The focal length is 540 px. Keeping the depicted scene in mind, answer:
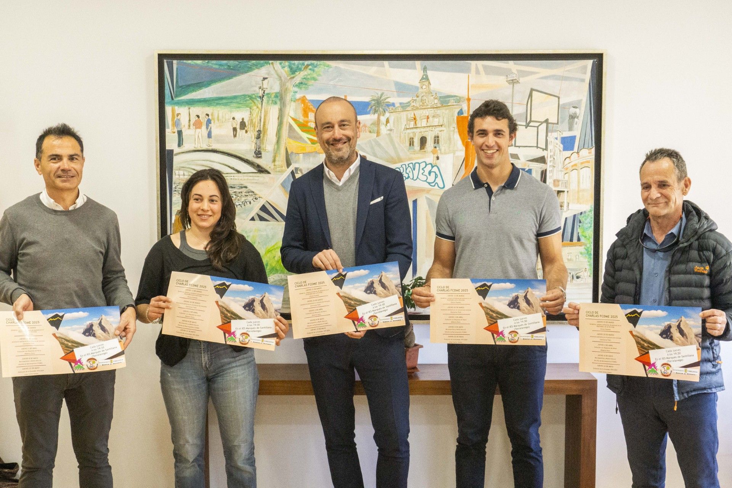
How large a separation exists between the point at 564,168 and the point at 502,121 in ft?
2.91

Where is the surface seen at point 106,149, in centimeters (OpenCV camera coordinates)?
(-141, -51, 294)

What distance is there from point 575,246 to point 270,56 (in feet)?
6.27

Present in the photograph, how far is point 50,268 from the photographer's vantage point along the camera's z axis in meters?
2.14

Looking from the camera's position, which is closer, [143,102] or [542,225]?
[542,225]

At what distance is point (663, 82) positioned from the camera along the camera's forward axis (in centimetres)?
292

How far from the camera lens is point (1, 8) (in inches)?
114

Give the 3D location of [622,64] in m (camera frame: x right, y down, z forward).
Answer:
(1.37, -0.96, 2.91)

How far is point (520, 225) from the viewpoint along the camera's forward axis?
7.11 feet

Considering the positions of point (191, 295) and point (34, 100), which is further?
point (34, 100)

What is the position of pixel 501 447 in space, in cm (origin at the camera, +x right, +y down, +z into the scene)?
(76, 114, 304)

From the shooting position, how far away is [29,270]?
214 cm

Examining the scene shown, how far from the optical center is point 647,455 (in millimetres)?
1993

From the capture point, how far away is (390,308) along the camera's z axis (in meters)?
2.13

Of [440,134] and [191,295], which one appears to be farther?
[440,134]

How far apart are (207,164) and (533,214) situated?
1708 mm

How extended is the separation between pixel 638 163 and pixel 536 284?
1.30 m

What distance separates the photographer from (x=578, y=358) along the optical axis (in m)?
2.90

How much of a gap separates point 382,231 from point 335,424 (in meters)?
0.83

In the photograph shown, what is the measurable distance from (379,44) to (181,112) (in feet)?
3.66

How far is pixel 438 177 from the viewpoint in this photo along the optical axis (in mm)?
2908
